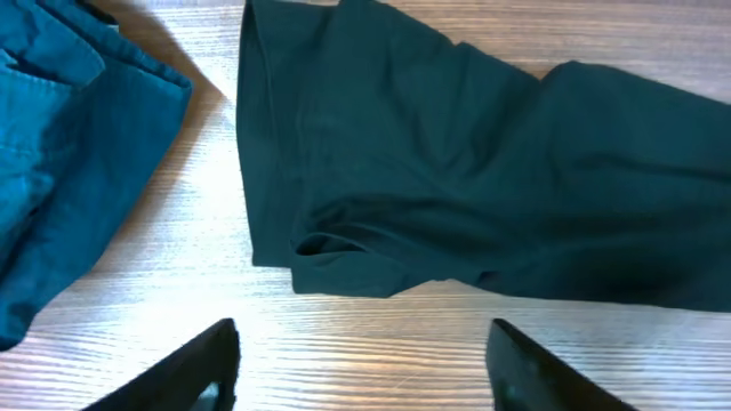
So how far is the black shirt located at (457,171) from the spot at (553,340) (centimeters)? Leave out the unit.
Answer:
17.3
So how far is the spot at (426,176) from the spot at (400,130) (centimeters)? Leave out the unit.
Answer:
4.0
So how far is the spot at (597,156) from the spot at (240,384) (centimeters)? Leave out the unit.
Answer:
34.8
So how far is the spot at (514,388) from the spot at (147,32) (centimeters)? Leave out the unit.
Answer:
32.1
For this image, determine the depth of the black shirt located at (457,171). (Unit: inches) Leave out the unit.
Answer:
11.1
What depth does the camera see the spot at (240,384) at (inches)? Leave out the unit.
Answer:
12.4
